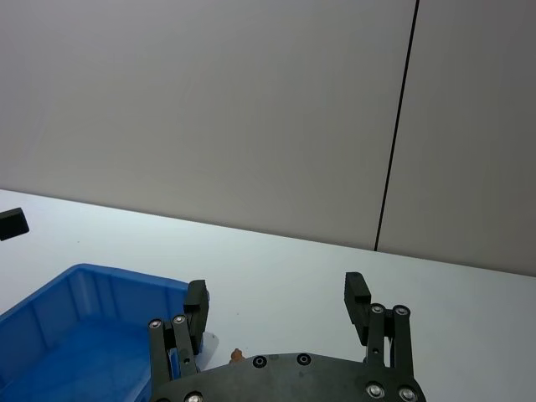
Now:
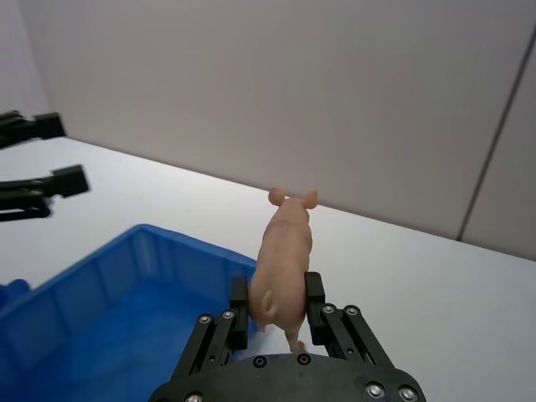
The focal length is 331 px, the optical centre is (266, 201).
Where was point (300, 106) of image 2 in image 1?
[227, 144]
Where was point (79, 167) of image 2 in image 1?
[20, 209]
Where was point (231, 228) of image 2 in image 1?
[171, 261]
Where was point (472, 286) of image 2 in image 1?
[387, 287]
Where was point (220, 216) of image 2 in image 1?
[159, 251]
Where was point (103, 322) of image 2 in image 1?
[41, 367]
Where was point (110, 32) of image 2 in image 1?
[36, 81]
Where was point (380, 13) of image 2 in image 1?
[287, 64]
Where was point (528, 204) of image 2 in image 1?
[422, 214]
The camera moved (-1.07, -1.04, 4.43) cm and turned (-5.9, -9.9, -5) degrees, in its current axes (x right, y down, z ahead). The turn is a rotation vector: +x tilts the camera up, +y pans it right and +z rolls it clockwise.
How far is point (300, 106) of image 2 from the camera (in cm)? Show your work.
Same point in image 1: (227, 144)
Lens distortion: small
Without the rotation = (227, 144) rotated by (5.9, 9.9, 5) degrees = (291, 108)
Shift in x = 291 - 300 = -9 px, too small to triangulate
Estimated depth ≈ 52.5 cm
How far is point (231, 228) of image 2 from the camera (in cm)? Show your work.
Same point in image 1: (171, 261)
Lens distortion: small
Without the rotation = (171, 261) rotated by (5.9, 9.9, 5) degrees = (228, 219)
Shift in y = 219 - 228 = -9 px, too small to triangulate
Estimated depth ≈ 50.7 cm
